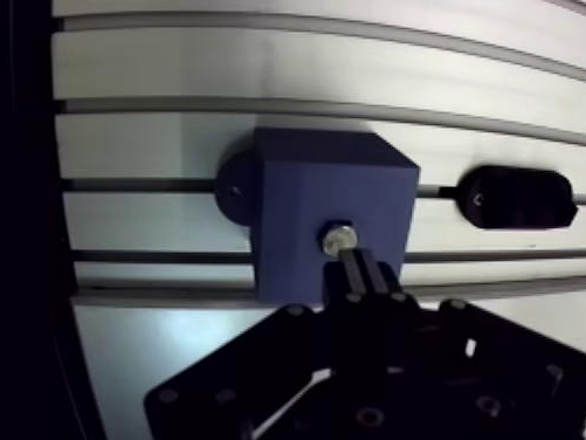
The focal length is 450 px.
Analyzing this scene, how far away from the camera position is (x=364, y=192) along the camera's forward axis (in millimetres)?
209

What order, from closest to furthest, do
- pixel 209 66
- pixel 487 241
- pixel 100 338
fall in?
pixel 209 66
pixel 100 338
pixel 487 241

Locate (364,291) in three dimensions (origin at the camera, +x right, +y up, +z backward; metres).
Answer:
(0.023, -0.024, -0.145)

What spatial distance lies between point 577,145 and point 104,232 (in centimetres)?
35.0

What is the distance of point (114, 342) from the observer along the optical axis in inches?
11.45

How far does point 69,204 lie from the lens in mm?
258

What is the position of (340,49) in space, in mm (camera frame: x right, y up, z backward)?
(28, 99, -247)

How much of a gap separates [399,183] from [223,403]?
0.145 m

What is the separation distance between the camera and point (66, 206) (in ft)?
0.848

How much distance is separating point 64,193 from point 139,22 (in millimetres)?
115

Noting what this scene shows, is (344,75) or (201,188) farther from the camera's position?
(201,188)

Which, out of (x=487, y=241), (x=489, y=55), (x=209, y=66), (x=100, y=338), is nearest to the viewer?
(x=209, y=66)

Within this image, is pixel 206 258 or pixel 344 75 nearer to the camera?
pixel 344 75

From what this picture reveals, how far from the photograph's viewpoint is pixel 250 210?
26.5cm

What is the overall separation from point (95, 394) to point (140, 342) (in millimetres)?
71

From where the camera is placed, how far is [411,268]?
316 mm

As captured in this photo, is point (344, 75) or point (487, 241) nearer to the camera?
point (344, 75)

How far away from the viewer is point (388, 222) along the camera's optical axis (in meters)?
0.217

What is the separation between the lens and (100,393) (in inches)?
12.11

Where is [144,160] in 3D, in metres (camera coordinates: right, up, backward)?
(-0.088, 0.035, -0.257)

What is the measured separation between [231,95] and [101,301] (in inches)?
6.31

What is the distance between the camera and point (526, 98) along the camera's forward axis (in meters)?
0.275

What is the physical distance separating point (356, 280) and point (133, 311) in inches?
7.39
